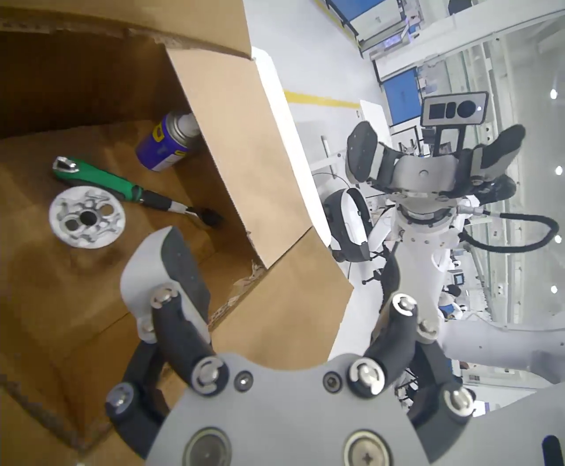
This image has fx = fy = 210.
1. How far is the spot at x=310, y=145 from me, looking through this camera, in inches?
81.2
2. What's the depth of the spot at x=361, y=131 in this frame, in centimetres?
19.9
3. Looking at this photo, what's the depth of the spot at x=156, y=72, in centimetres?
21.0
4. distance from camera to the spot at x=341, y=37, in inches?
133.5
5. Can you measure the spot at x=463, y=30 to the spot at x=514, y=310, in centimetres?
651.4
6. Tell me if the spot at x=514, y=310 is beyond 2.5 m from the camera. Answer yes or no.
yes
